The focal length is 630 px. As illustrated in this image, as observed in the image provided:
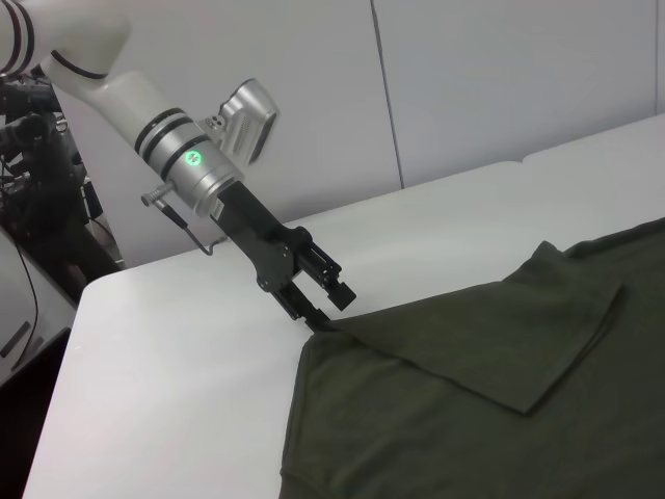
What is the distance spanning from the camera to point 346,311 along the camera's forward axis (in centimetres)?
62.3

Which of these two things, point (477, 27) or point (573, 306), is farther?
point (477, 27)

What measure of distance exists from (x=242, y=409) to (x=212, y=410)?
28mm

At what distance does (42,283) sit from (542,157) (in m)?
1.40

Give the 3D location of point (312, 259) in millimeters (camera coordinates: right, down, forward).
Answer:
(-22, 7, 522)

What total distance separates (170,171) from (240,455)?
230 mm

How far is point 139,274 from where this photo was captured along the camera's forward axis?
81.6 cm

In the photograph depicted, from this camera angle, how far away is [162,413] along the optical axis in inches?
21.25

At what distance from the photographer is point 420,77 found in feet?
2.77

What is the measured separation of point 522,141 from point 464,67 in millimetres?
147

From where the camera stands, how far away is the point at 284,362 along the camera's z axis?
0.57 metres

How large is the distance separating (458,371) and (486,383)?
2.6 cm

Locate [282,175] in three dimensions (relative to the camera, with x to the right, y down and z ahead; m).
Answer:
(-0.079, -0.106, 0.873)

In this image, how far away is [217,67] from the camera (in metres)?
0.79

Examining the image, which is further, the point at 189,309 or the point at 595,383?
the point at 189,309

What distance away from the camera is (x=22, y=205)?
1570mm

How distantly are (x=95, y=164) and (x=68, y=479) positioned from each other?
45.3 centimetres

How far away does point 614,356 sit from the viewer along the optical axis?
1.556ft

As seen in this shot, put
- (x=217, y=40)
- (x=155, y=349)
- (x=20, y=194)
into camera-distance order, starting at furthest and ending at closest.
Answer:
1. (x=20, y=194)
2. (x=217, y=40)
3. (x=155, y=349)

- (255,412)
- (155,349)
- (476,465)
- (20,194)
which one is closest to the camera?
(476,465)

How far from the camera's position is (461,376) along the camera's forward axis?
49.1cm

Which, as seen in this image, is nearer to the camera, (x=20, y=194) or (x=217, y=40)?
(x=217, y=40)

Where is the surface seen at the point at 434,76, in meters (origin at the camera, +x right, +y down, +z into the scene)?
(0.128, -0.234, 0.846)
